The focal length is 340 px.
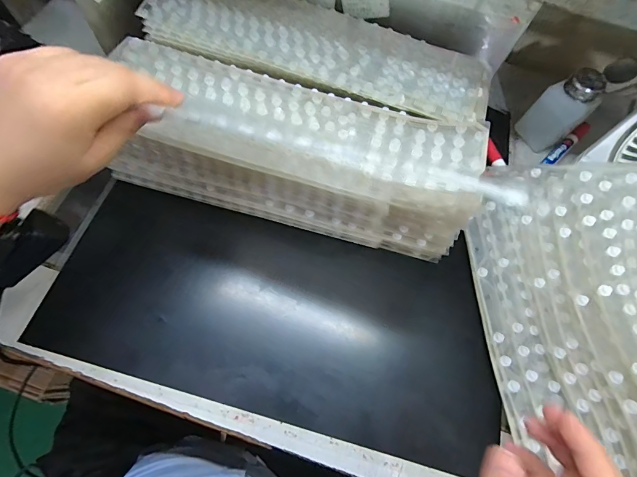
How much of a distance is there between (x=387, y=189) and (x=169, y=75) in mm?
265

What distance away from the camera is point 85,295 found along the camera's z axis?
0.370 metres

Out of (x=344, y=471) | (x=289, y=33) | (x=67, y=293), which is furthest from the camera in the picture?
(x=289, y=33)

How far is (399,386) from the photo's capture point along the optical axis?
352 millimetres

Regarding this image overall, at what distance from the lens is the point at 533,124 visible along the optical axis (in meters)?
0.479

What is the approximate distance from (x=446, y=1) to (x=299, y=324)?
0.420 meters

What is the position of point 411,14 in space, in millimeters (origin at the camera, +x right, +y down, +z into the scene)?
(119, -288, 442)

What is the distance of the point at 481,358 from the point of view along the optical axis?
1.181ft

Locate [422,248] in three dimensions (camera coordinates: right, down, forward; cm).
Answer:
(11.9, 1.2, 39.4)

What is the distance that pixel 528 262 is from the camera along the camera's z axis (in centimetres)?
38.4

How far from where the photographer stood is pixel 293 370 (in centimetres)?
35.3

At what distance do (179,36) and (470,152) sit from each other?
1.191 ft

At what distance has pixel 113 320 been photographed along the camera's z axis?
0.361m

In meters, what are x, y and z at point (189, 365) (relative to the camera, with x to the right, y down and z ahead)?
(-0.129, 0.127, 0.344)

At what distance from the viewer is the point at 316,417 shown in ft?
1.099

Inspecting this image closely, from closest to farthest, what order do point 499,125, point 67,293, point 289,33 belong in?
point 67,293 < point 289,33 < point 499,125

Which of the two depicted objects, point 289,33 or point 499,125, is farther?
point 499,125

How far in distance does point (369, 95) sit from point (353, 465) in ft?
1.248

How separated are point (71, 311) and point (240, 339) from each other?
180 mm

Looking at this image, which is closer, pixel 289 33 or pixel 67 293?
pixel 67 293

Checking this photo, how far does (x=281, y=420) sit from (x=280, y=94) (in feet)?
1.109

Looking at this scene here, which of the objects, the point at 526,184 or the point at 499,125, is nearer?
the point at 526,184

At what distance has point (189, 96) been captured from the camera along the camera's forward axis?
365 mm
